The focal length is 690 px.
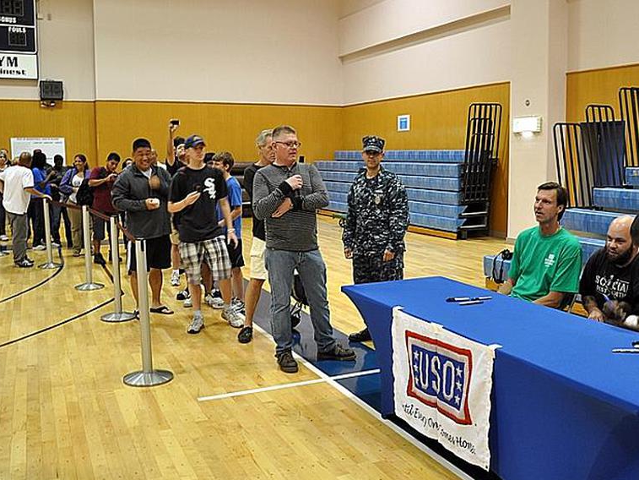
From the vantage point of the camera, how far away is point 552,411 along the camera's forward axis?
258 centimetres

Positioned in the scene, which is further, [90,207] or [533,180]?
[533,180]

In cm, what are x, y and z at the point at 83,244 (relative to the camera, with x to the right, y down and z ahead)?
(-368, 7, 1092)

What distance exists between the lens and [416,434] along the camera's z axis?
3.77 meters

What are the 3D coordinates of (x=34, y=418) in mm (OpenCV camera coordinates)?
(-1686, 1056, 4156)

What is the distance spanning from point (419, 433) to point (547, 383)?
4.48 ft

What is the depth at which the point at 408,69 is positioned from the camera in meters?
15.3

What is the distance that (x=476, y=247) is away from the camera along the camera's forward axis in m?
11.3

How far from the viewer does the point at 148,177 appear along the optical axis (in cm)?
629

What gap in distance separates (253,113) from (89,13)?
4360 mm

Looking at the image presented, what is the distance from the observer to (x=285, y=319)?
4861 millimetres

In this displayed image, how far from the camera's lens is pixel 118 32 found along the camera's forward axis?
15963 millimetres

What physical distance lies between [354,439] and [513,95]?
8.99 m

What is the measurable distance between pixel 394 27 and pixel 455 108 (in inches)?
114

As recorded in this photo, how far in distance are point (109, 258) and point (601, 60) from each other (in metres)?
7.95

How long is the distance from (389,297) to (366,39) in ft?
45.4

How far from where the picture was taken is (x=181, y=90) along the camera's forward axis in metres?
16.7

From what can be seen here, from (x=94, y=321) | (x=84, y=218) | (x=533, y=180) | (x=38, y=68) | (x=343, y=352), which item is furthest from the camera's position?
(x=38, y=68)

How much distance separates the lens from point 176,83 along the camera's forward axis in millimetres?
16661

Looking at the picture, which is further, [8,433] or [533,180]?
[533,180]

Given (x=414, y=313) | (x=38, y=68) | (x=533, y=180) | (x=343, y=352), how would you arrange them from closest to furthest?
1. (x=414, y=313)
2. (x=343, y=352)
3. (x=533, y=180)
4. (x=38, y=68)

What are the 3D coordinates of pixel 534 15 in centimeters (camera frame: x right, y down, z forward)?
(341, -355, 1090)

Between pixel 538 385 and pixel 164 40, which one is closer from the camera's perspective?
pixel 538 385
